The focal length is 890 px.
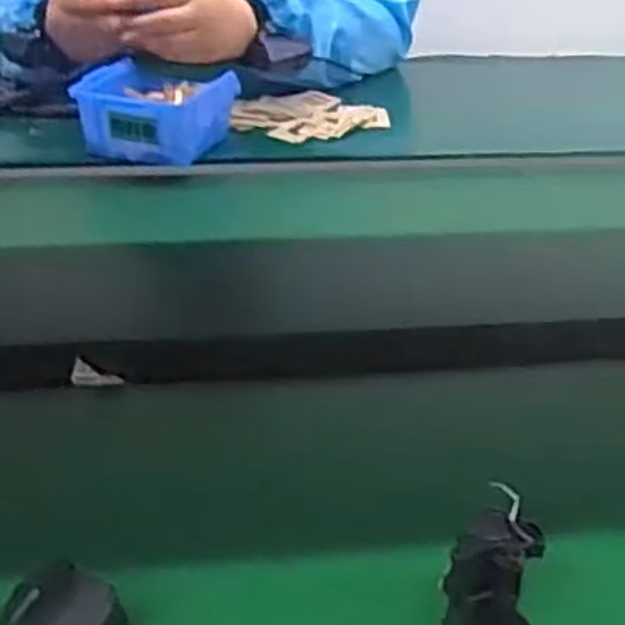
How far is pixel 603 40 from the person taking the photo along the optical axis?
252.2 centimetres

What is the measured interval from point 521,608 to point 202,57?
2.283 ft

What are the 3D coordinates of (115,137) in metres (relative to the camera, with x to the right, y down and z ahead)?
(-0.189, -0.168, 0.890)

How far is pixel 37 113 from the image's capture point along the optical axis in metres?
1.001

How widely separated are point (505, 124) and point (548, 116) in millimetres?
63

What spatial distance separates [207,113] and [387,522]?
543 millimetres

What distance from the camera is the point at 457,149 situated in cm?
121.4

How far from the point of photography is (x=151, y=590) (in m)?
0.435

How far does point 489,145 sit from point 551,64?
13.5cm

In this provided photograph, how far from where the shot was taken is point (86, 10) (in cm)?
95.2

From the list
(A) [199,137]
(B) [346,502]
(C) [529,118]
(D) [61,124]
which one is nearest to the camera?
(B) [346,502]

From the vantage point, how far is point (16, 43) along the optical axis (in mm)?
1016

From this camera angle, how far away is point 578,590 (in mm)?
439

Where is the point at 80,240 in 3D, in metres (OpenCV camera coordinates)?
(-0.261, -0.080, 1.040)

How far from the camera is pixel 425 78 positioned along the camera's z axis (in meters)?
1.181

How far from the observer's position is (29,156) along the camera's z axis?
3.305ft

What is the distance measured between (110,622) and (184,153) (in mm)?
559

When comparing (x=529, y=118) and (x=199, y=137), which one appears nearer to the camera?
(x=199, y=137)

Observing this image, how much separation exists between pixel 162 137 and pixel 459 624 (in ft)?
1.927

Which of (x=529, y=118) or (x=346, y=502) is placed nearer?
(x=346, y=502)

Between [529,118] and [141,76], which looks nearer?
[141,76]

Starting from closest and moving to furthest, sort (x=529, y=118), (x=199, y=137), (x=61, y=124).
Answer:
(x=199, y=137) → (x=61, y=124) → (x=529, y=118)

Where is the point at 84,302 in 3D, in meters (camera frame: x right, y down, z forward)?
(-0.269, -0.011, 1.086)
